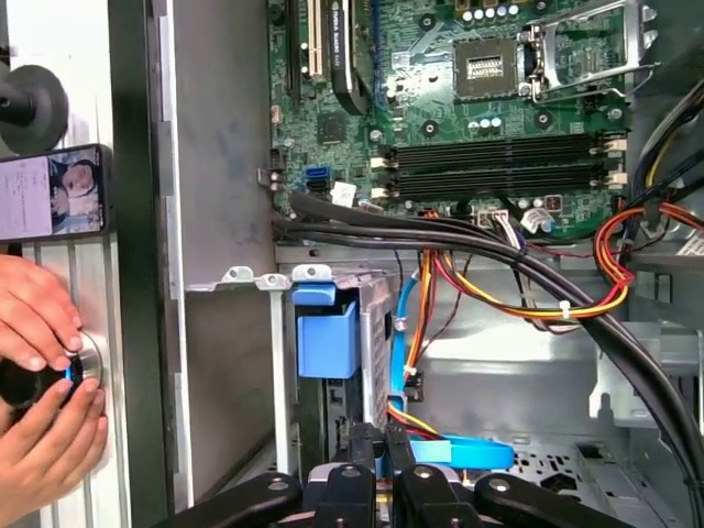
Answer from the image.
[request] Estimate the camera's range to the spot at (495, 113). No need to be exact.
[reply] 296 mm
[request] Compared to the spot at (508, 216), how much farther from the lens is the spot at (267, 146)? No need to be exact.
[reply] 53 mm
[request] Looking at this photo, what's the depth of the spot at (284, 37)? No need to be exact.
[reply] 326 mm
[request] Along the viewing direction, how far away is the spot at (238, 502)? No need to be exact.
[reply] 99 mm
